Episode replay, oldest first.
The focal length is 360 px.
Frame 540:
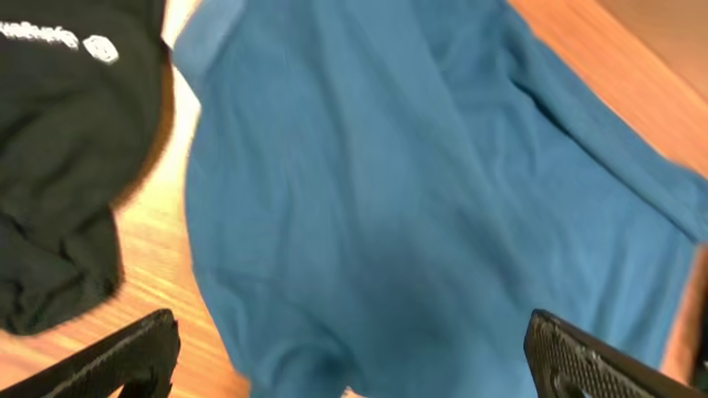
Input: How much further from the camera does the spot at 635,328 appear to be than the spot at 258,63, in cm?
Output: The gap is 14.9 cm.
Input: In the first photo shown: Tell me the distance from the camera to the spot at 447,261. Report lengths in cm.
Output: That's 39.7 cm.
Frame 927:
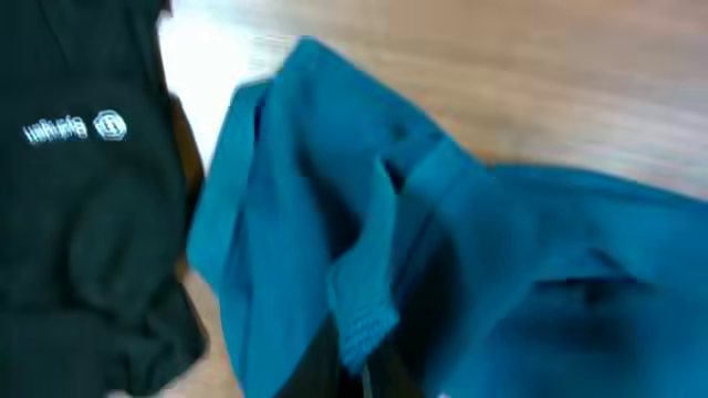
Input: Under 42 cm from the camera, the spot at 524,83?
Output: yep
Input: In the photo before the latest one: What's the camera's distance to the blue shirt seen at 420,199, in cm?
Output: About 38.5 cm from the camera.
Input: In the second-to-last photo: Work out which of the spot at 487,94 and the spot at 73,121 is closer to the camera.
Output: The spot at 73,121, I think.
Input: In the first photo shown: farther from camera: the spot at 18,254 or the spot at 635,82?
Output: That's the spot at 635,82.
